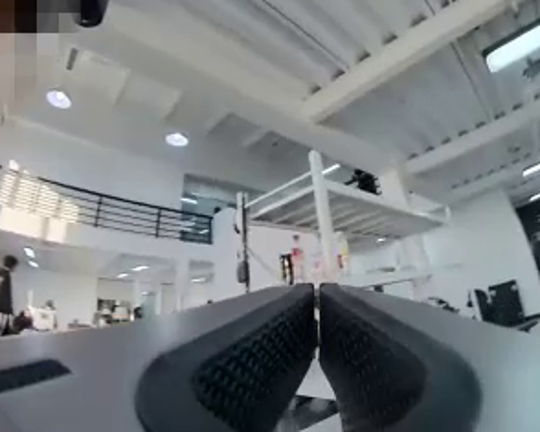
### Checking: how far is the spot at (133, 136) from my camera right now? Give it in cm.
670.6 cm, roughly.

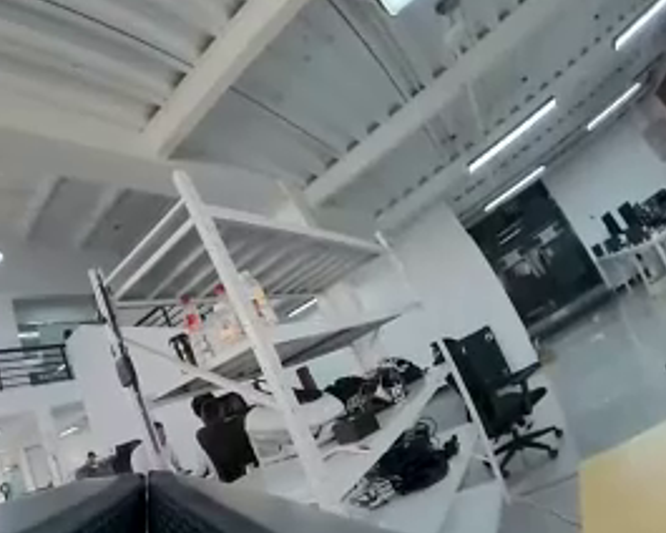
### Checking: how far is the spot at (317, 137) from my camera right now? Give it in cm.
310.8 cm, roughly.

